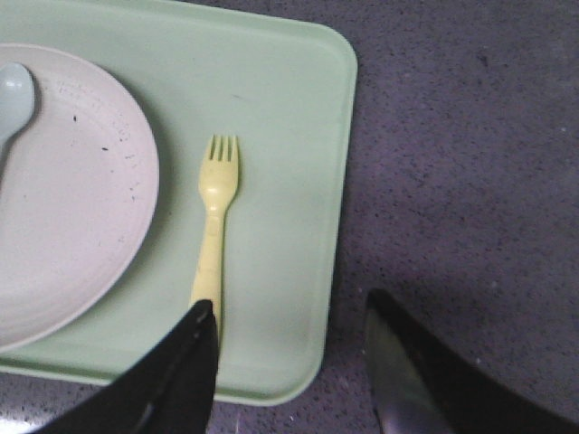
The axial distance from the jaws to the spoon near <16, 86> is 0.203m.
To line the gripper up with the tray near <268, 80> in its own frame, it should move 0.018m to the left and 0.043m up.
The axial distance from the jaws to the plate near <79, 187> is 0.179m.
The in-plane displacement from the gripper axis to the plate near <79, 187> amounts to 0.140m to the left and 0.020m down.
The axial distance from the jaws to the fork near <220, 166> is 0.190m.
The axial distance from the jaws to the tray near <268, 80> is 0.236m.
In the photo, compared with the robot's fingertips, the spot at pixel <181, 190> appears higher.
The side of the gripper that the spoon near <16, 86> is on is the left.
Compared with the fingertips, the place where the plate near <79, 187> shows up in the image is higher.
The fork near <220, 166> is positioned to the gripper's left.
